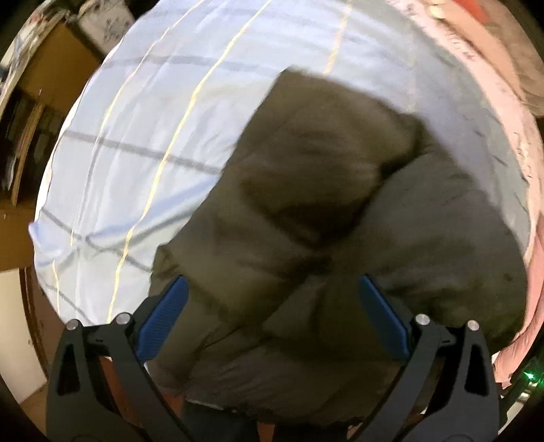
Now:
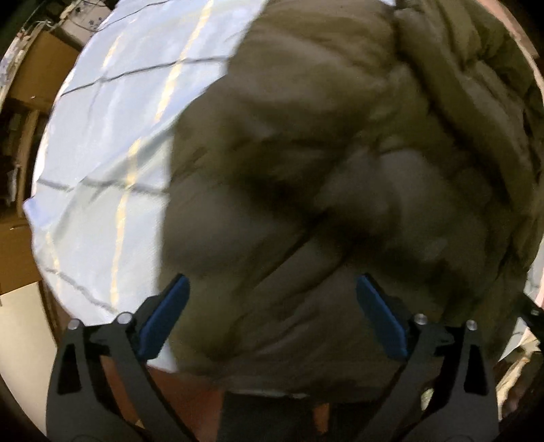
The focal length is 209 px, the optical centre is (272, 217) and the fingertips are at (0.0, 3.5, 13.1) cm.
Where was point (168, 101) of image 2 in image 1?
[155, 200]
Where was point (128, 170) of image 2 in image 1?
[124, 245]
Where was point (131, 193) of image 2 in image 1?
[125, 261]
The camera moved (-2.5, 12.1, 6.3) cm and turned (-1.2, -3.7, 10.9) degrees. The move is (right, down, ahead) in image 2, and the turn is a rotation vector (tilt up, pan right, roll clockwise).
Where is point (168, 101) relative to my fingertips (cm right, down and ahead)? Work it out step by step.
In image 1: (155, 200)
Lens distortion: too large to triangulate
Estimated depth ~ 17.4 cm
Right of the camera ~ -10.8 cm
Down from the camera ~ -12.1 cm
From the fingertips = (right, down, depth) - fingertips = (-10.8, -12.1, 17.4) - (0.0, 3.5, 13.1) = (-10.8, -15.6, 4.3) cm
If I closed now, would that point be between the fingertips? no
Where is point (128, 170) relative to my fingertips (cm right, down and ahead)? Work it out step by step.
In image 1: (124, 245)
Lens distortion: too large to triangulate
Estimated depth ~ 18.3 cm
Right of the camera ~ -15.6 cm
Down from the camera ~ -5.0 cm
From the fingertips = (right, down, depth) - fingertips = (-15.6, -5.0, 18.3) - (0.0, 3.5, 13.1) = (-15.6, -8.5, 5.2) cm
If I closed now, would that point be between the fingertips? no
